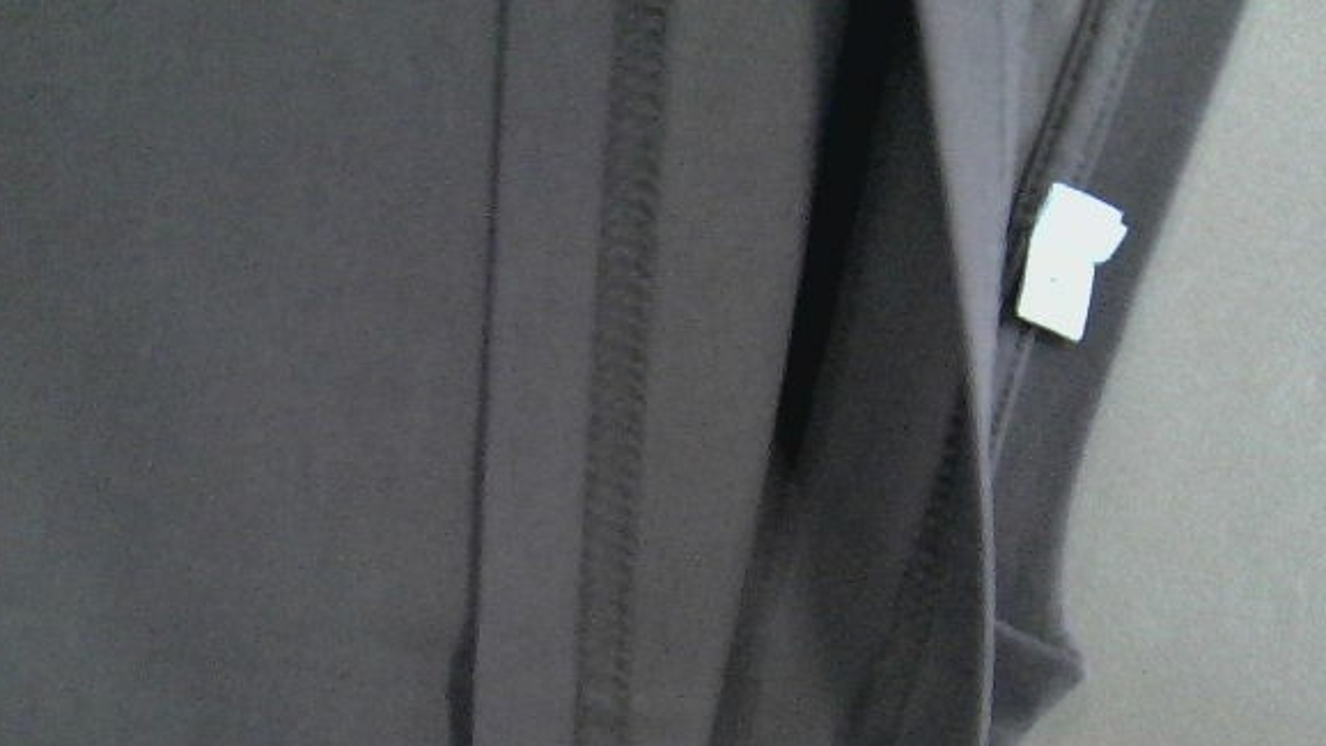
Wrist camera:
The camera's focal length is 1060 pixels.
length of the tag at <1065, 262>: 2 centimeters
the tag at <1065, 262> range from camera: 15 centimeters
